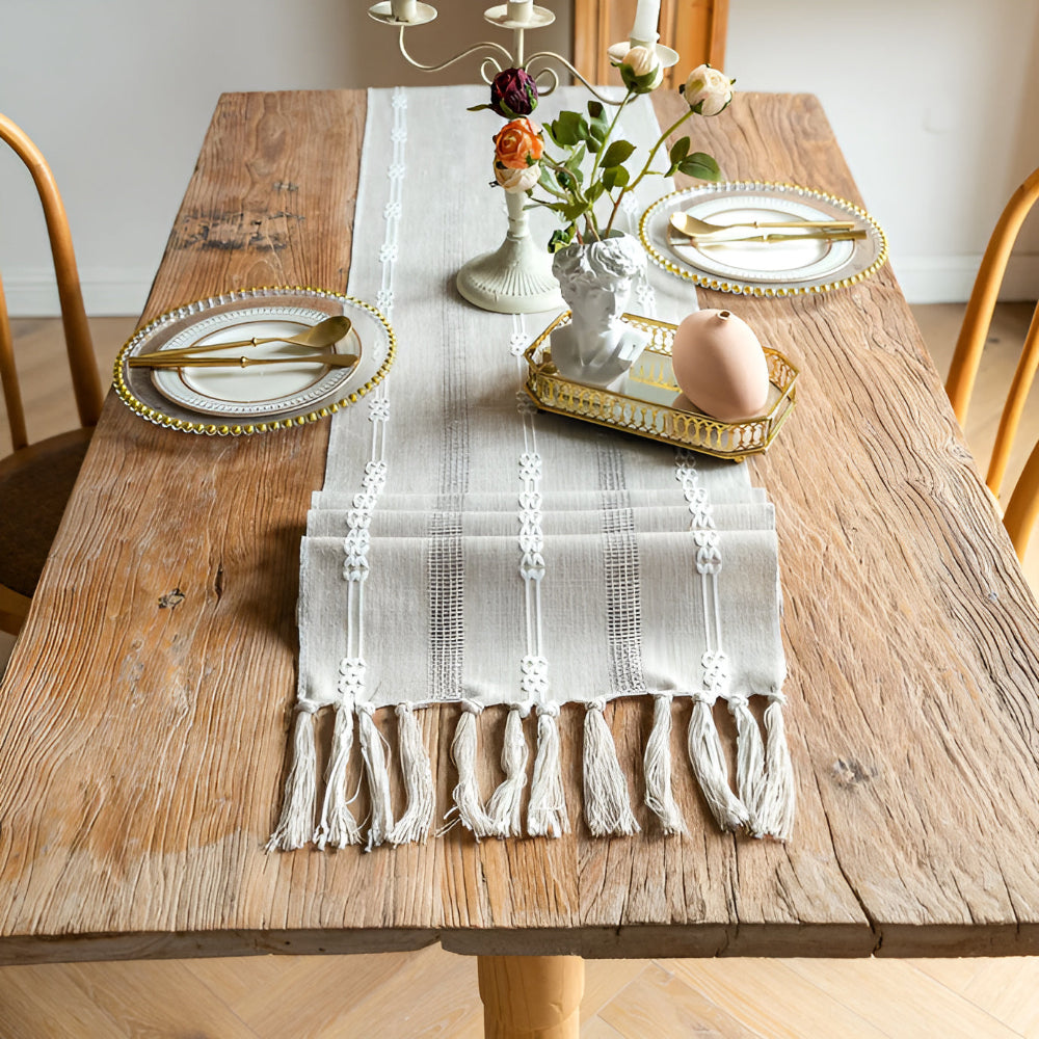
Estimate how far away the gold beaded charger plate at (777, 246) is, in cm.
120.9
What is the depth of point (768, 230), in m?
1.222
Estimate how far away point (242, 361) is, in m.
1.050
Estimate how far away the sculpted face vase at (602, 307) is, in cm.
96.4
